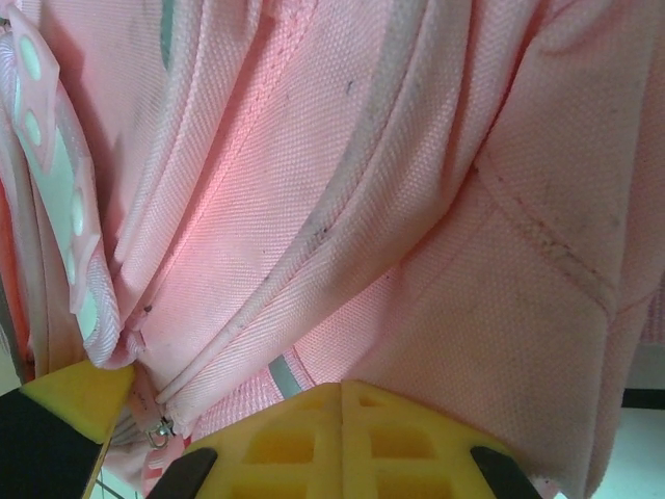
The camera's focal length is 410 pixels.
[request] Between the spot at 244,162 and the spot at 591,230, which is further from where the shot was taken? Answer in a sentence.
[reply] The spot at 244,162 is deeper.
[request] Between the spot at 320,378 and the spot at 211,17, which is further from where the shot was taken? Answer in a sentence.
[reply] The spot at 320,378 is deeper.
[request] Find the depth of the spot at 393,426. Answer in a sentence.
[reply] Its depth is about 7.0 cm.
